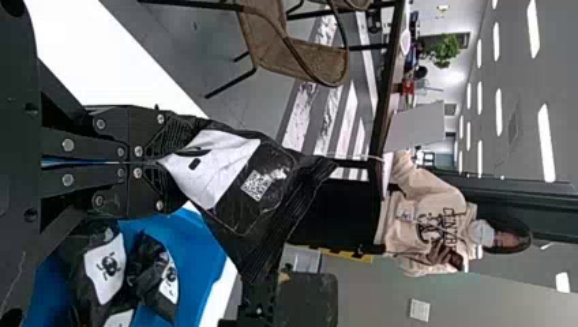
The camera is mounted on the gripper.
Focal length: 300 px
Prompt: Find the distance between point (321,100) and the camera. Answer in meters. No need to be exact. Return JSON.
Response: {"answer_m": 3.39}

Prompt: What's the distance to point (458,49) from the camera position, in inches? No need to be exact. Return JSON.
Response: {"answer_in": 315}

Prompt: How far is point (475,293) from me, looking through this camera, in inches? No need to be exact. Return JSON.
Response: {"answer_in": 82}

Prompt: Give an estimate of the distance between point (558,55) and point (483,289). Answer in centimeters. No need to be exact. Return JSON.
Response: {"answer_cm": 395}

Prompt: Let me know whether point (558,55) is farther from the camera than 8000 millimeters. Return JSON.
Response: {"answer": false}

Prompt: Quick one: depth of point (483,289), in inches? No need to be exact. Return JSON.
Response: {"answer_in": 81}

